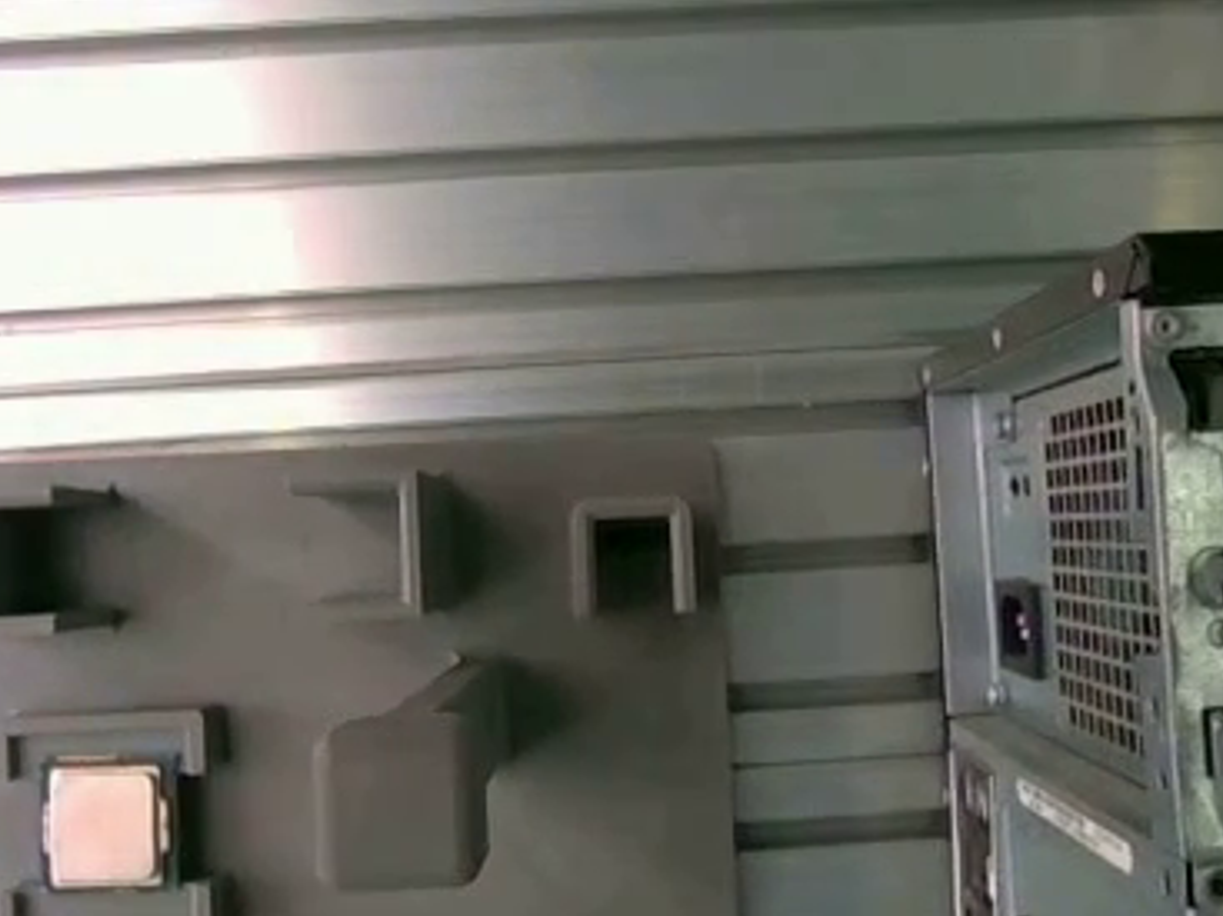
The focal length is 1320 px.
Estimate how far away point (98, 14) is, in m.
0.387
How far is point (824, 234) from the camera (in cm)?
38.9
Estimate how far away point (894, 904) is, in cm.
38.2
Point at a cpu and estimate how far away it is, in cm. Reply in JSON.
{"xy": [108, 824], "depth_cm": 35.8}
